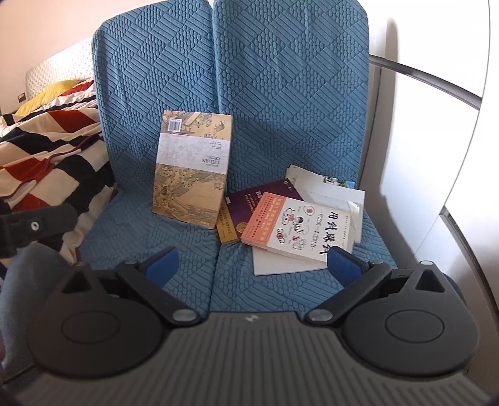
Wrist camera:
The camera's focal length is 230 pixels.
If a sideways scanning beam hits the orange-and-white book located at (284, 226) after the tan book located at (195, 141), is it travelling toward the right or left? Right
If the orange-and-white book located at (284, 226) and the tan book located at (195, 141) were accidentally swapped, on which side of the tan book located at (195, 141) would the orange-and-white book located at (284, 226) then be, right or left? Left
